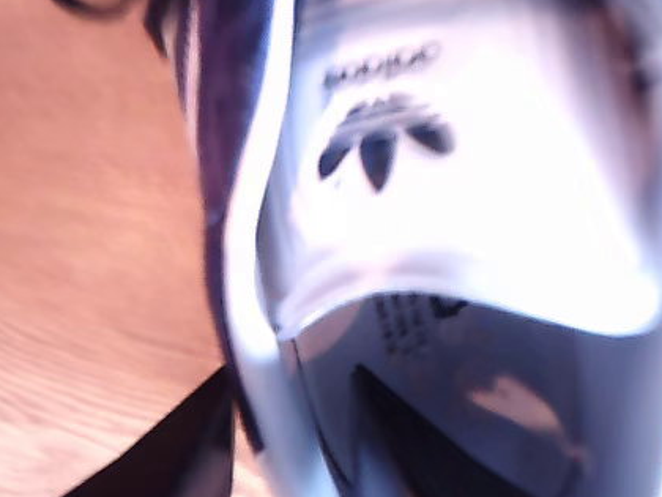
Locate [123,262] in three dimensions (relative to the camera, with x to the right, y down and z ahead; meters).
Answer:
(-0.057, 0.004, 0.194)

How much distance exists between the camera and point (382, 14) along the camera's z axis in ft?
0.339

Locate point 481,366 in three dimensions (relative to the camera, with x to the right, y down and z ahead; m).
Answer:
(0.026, 0.021, 0.129)

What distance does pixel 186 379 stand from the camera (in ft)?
0.652

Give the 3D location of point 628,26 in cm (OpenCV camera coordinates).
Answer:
(4.0, -3.0, 10.1)

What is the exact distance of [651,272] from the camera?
0.103 metres

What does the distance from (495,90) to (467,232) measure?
0.020 meters

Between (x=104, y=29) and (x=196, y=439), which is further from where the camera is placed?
(x=104, y=29)

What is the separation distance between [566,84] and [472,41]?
0.014 metres

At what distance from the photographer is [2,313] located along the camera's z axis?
0.199m

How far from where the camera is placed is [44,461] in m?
0.207

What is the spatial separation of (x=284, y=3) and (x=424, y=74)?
23 millimetres

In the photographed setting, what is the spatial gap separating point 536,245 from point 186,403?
0.189ft

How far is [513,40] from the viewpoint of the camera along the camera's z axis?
0.331 ft

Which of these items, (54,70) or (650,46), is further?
(54,70)

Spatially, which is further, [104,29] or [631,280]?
[104,29]

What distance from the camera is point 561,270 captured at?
0.100 meters

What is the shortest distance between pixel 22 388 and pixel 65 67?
0.092 meters

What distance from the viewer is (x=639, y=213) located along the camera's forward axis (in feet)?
0.333

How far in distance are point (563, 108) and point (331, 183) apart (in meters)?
0.033

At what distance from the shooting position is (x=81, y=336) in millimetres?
199
